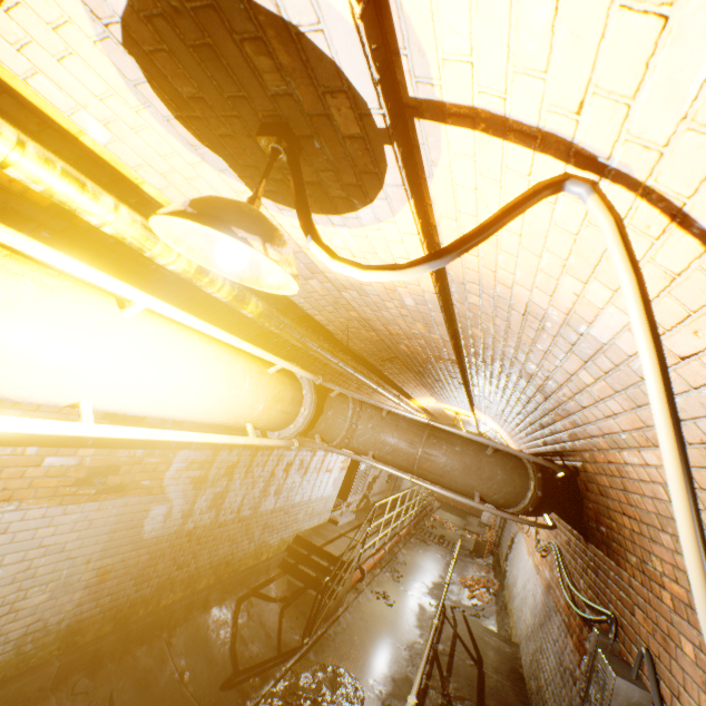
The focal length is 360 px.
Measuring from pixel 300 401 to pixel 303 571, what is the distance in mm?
6005

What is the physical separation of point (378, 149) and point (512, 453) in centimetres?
260

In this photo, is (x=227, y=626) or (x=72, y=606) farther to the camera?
(x=227, y=626)

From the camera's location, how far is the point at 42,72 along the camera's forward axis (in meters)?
1.32

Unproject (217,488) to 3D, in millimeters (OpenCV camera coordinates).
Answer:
(-1889, 1893, 4980)

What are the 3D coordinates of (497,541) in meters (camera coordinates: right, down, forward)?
(5.70, 7.46, 14.07)

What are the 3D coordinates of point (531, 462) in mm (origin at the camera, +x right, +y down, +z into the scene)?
(1520, 934, 3028)

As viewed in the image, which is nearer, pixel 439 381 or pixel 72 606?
pixel 72 606

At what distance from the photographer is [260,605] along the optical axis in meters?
6.04

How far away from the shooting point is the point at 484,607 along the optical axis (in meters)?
9.08

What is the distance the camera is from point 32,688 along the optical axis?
3.25 m

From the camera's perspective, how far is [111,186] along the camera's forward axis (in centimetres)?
183

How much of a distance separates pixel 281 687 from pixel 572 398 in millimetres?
5585

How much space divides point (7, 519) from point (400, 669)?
21.1 ft

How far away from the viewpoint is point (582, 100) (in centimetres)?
76

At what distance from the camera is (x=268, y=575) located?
674cm

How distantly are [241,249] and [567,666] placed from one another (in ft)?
17.6

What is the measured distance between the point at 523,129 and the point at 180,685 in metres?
6.10

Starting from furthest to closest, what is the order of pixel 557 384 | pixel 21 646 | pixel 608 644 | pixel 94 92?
pixel 21 646 > pixel 608 644 > pixel 557 384 > pixel 94 92

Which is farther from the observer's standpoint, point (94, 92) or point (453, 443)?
point (453, 443)

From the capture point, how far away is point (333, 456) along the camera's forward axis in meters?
8.37

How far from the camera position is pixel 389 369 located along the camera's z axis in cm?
580

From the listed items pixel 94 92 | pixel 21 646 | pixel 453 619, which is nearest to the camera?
pixel 94 92
